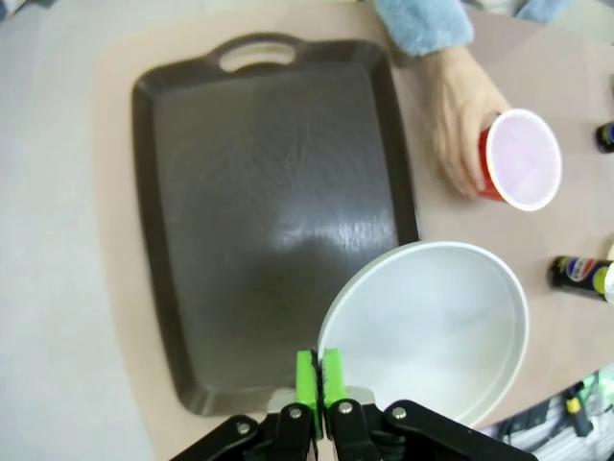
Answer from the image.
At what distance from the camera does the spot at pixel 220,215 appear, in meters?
The camera is 0.363m from the spot at pixel 220,215.
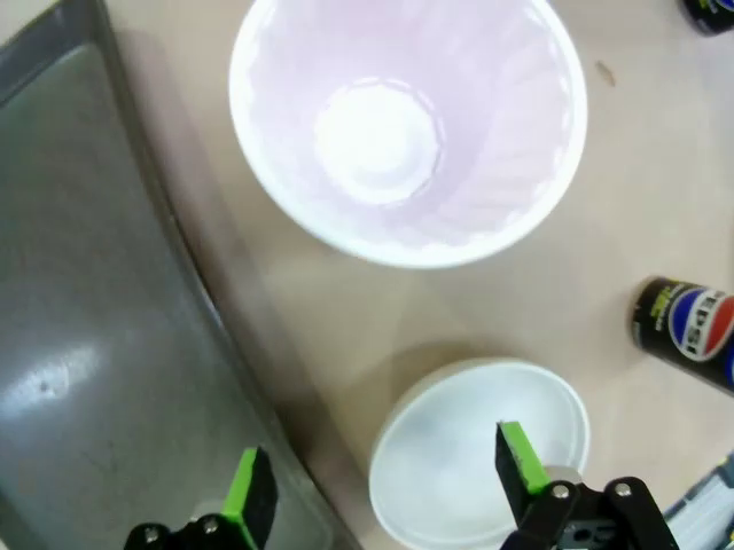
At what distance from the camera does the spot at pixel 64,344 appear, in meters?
The camera is 0.198m from the spot at pixel 64,344.
